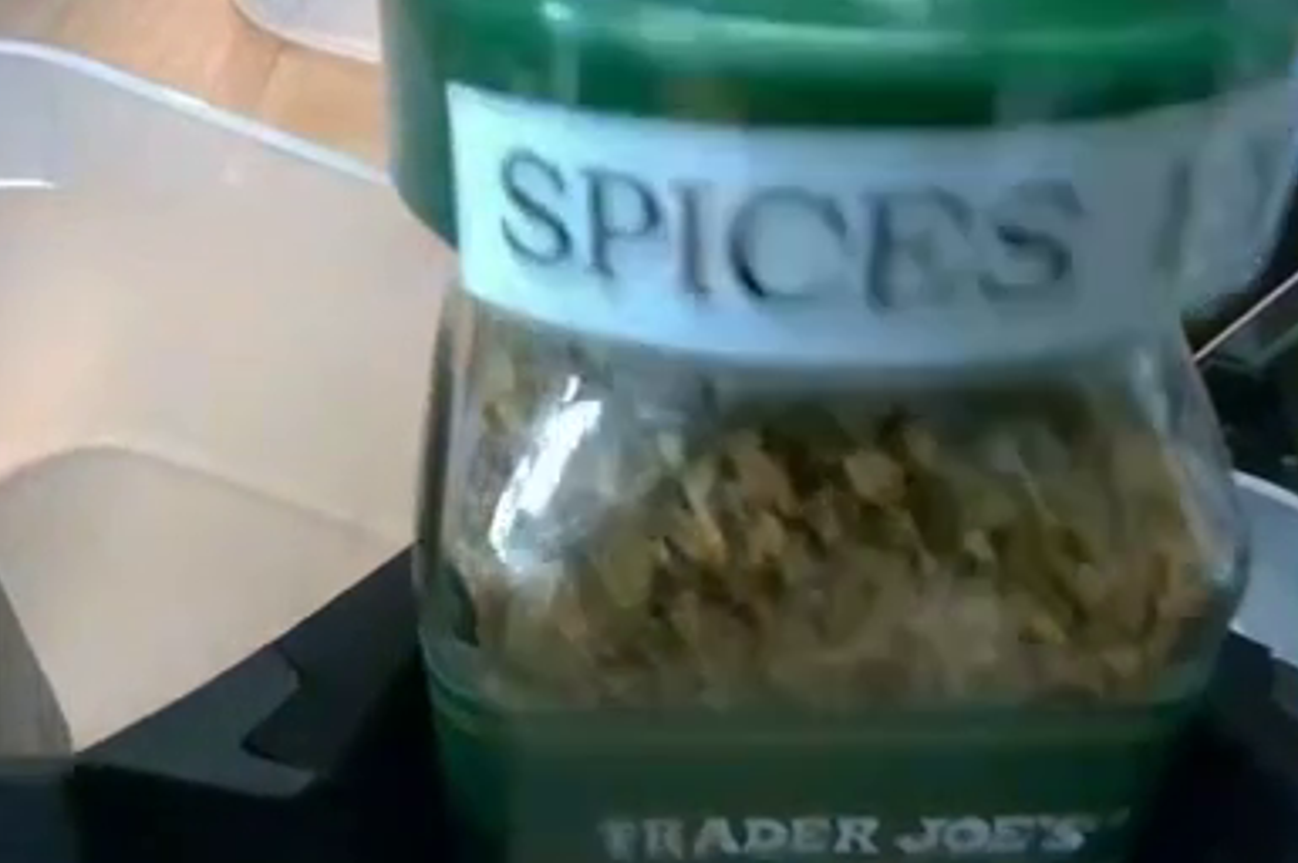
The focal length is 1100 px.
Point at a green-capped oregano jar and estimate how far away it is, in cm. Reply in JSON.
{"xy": [844, 136], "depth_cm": 4.6}
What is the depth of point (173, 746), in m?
0.061
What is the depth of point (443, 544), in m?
0.062
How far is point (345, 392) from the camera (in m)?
0.177
